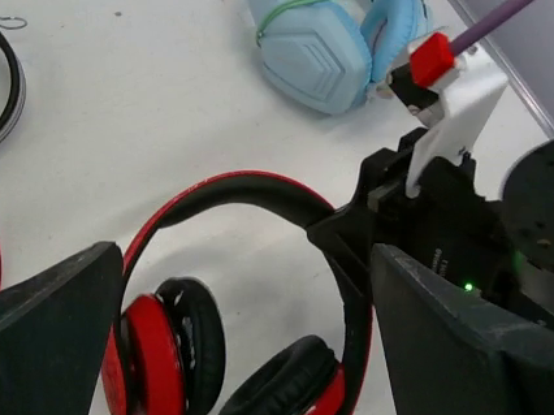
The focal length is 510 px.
1. Someone says the black ear cup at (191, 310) is farther from the camera than the headphones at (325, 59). Are they right?
1: no 2: yes
1: no
2. Trimming a strip off just one side edge, which side, right or left, would you crop to cut out the black ear cup but keep the headphones?
1: left 2: right
1: left
3. If the two objects were actually the same size, which would look bigger in the image, the headphones or the black ear cup?
1: the black ear cup 2: the headphones
1: the black ear cup
4. Were the black ear cup and the headphones swapped, would the camera then see the headphones to the left or right of the black ear cup?
1: left 2: right
1: left
5. Once the picture is rotated 180 degrees, which would have the larger top-origin y pixel value, the black ear cup or the headphones?
1: the black ear cup 2: the headphones
2: the headphones
